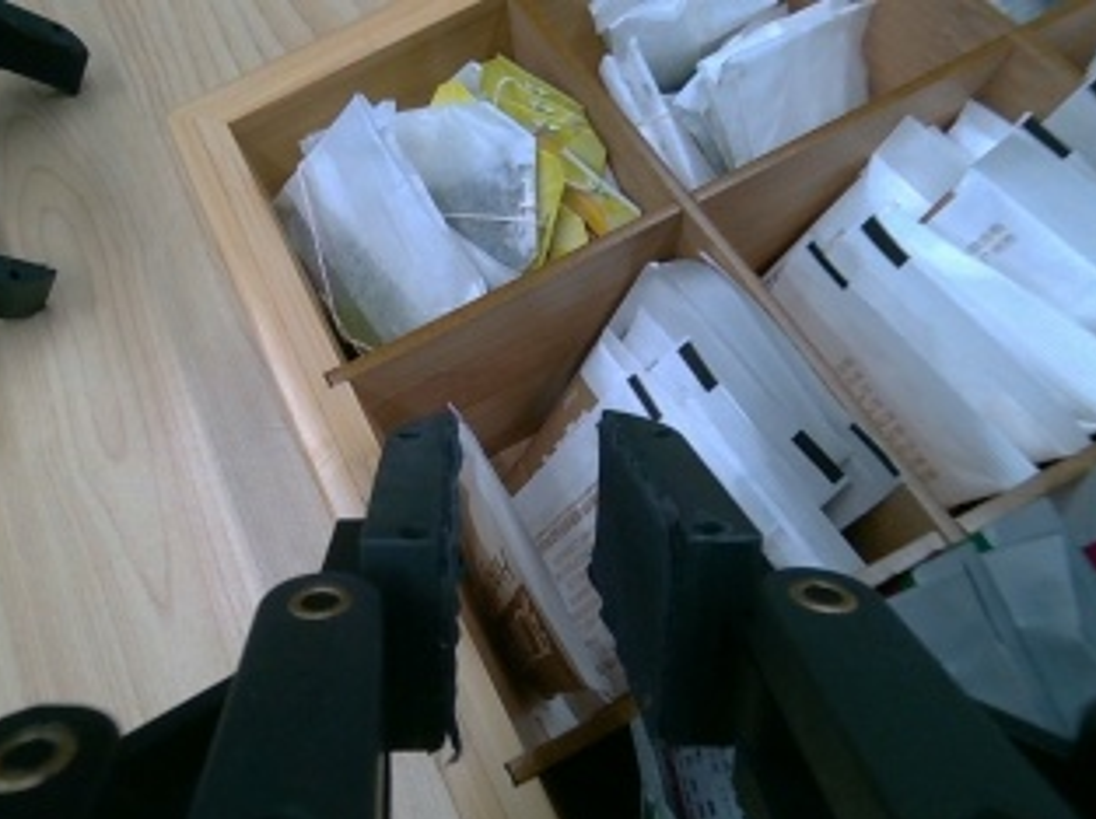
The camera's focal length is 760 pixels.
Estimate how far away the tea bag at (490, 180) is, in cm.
16.4
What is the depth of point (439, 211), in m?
0.150
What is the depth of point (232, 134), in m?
0.160
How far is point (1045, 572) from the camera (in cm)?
9.0
